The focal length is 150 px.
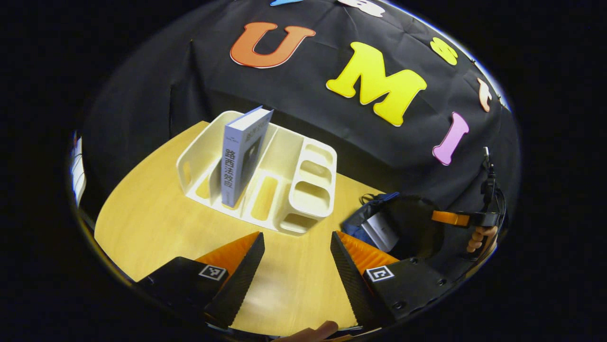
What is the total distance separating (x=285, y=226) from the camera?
35.4cm

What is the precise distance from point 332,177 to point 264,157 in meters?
0.225

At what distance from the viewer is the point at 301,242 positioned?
14.58 inches

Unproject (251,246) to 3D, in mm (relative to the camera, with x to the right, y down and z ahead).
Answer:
(-44, 73, 111)

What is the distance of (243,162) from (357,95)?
0.438m

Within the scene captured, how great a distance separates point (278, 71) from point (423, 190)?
100.3cm

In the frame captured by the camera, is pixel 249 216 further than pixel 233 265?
Yes

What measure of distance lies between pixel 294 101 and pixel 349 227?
497 mm

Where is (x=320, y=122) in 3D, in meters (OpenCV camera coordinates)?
(0.064, -0.206, 0.511)

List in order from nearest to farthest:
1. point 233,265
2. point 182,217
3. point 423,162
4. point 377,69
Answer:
point 233,265, point 182,217, point 377,69, point 423,162

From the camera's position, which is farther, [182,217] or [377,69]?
[377,69]

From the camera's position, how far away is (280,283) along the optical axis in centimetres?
27.6

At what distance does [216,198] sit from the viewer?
34.3 cm

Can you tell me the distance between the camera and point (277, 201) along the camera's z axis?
0.433 metres

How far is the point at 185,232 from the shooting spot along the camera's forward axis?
237mm

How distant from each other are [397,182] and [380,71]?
59.3 centimetres

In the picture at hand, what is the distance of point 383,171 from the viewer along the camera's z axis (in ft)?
2.057

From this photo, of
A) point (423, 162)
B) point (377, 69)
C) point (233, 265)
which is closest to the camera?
point (233, 265)

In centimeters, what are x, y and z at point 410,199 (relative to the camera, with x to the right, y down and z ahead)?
(30.0, 8.2, 33.4)

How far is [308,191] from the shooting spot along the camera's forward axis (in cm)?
32.7

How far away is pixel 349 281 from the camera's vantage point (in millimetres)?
76

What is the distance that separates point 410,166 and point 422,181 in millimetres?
189

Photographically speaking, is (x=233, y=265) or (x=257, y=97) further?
(x=257, y=97)
